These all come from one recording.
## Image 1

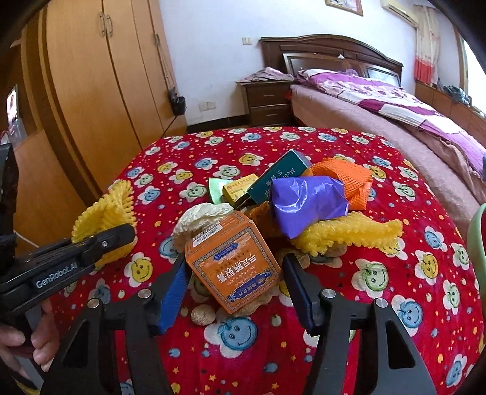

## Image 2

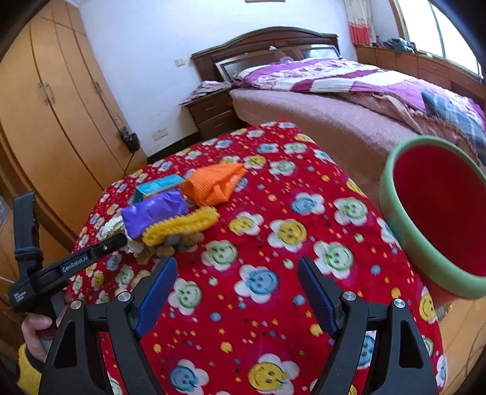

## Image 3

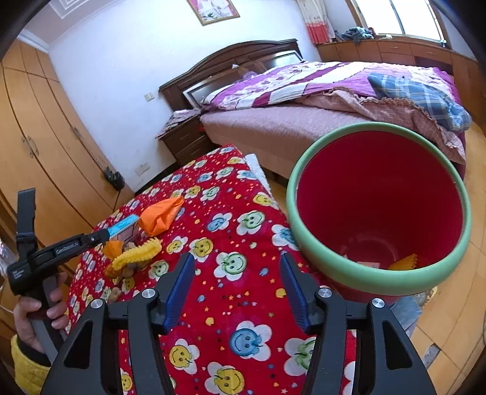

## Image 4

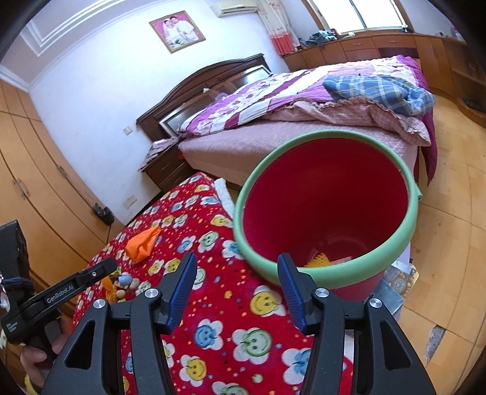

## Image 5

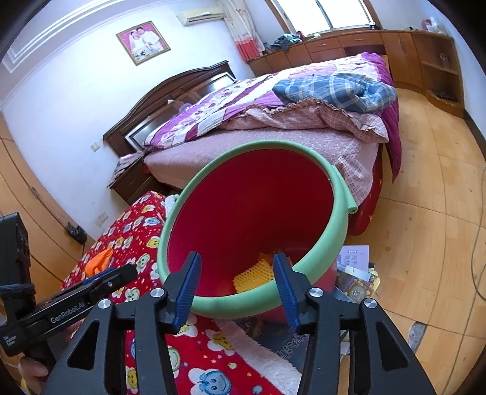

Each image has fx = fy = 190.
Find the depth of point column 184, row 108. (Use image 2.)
1.75 m

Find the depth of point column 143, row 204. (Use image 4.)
2.04 m

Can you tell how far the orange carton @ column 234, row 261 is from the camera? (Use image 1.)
0.10 m

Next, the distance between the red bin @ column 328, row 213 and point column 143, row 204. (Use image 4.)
2.14 m

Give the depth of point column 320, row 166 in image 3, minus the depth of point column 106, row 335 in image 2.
0.10 m

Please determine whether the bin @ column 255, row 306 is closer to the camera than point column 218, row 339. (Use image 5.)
yes

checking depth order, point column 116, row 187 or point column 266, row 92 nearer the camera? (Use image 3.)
point column 266, row 92

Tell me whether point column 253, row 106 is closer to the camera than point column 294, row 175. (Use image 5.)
no

